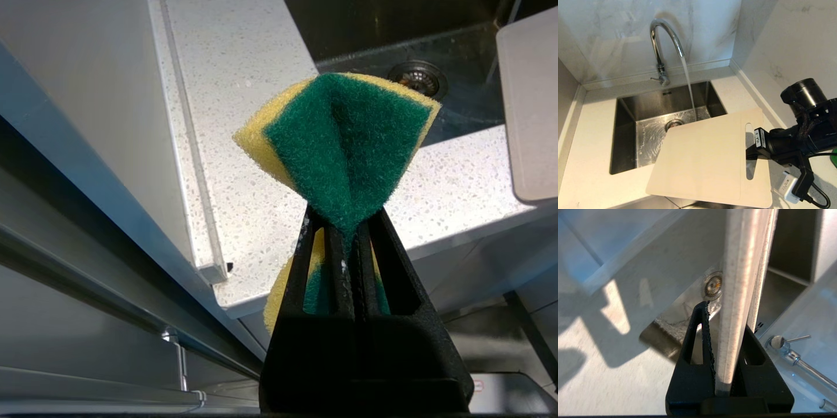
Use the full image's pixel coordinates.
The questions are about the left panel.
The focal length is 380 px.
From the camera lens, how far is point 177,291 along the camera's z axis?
1.173 feet

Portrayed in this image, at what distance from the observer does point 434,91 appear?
2.339 feet

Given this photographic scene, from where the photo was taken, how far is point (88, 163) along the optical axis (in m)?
0.170

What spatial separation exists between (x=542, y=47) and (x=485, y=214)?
0.207 metres

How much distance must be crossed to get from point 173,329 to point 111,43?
230 mm

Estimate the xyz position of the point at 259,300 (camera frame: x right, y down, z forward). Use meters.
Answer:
(-0.015, 0.079, 0.328)

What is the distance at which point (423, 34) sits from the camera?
761 millimetres

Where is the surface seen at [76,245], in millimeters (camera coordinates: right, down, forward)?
(-110, 20, 216)

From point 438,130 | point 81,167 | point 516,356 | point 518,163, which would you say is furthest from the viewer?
point 516,356

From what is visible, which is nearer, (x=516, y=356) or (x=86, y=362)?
(x=86, y=362)

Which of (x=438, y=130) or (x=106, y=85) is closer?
(x=106, y=85)

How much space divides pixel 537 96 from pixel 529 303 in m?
0.799

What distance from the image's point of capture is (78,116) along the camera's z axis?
0.160 m

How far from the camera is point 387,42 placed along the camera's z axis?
0.759 m

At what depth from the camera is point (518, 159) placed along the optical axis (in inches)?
14.04

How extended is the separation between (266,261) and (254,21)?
0.339m

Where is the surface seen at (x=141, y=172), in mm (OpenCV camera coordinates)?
(-78, -21, 226)

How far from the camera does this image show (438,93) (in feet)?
2.327

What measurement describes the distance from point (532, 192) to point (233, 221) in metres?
0.283

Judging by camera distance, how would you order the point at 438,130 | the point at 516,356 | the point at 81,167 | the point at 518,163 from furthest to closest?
the point at 516,356, the point at 438,130, the point at 518,163, the point at 81,167

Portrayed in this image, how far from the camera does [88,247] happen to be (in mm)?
228

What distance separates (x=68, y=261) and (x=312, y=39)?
64.4 cm
